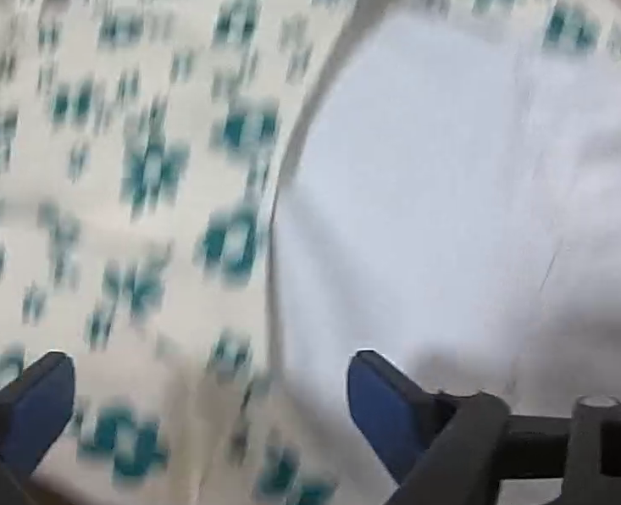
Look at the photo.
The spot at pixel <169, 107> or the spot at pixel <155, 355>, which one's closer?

spot at pixel <155, 355>

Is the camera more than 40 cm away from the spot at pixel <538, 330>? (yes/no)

No

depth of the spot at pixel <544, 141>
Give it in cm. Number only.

25.4

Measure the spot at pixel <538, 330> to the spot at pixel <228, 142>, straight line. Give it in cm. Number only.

14.8

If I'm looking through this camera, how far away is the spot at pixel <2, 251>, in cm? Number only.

24.6

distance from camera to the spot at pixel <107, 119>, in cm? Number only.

27.9

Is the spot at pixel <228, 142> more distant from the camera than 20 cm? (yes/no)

Yes

